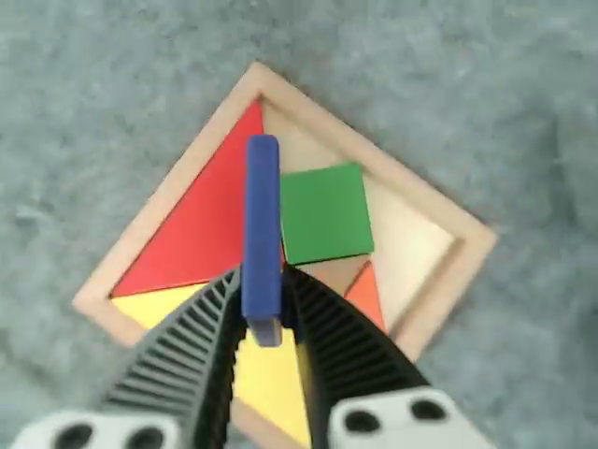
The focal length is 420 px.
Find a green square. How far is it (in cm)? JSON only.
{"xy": [323, 213], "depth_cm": 16.8}
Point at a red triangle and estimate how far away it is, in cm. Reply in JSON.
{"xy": [200, 224], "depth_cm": 16.7}
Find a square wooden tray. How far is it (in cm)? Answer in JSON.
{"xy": [467, 244], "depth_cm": 16.8}
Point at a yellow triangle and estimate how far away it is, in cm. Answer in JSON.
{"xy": [265, 374], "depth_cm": 16.3}
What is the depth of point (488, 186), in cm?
17.9
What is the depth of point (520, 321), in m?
0.174
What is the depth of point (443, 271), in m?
0.169
